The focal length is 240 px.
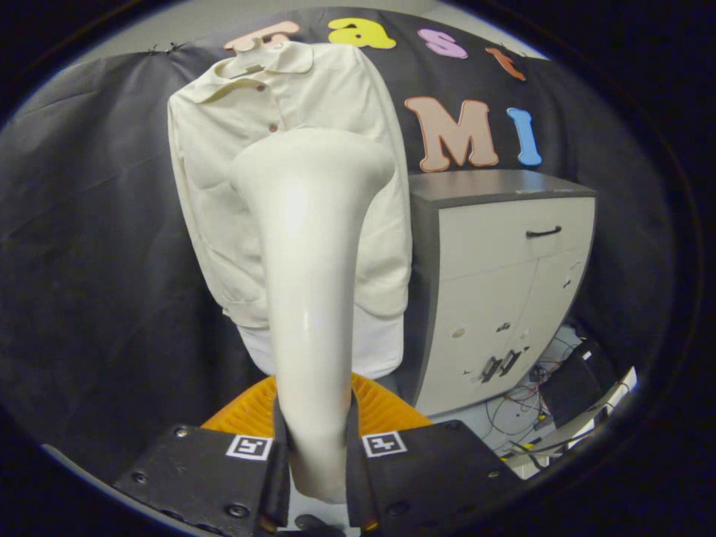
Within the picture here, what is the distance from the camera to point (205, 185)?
330 mm

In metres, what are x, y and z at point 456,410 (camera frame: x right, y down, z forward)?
(0.447, 0.663, 0.799)

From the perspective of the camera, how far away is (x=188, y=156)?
0.303m

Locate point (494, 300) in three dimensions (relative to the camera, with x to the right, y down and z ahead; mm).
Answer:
(294, 73, 458)

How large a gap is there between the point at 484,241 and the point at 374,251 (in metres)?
0.197

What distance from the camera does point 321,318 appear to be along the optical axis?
88 millimetres

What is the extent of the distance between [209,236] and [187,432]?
0.398 meters

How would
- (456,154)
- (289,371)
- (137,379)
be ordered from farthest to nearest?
(456,154) > (137,379) > (289,371)

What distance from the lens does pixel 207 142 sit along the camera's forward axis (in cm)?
29.8

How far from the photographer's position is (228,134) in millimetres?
302

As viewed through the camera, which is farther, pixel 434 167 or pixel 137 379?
pixel 434 167

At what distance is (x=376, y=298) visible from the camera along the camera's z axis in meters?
0.415

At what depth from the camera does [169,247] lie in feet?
1.437

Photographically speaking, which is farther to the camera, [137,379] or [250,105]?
[137,379]

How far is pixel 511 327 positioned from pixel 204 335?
0.783 meters

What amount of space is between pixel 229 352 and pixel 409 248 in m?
0.569

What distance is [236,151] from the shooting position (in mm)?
317

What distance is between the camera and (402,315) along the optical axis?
439 millimetres

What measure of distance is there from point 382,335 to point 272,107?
1.651 ft

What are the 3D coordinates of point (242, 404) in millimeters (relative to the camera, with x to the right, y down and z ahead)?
(-50, 71, 85)

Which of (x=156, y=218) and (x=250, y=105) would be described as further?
(x=156, y=218)

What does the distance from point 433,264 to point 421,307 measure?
121 mm

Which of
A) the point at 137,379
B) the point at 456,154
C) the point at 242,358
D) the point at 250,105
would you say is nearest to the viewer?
the point at 250,105
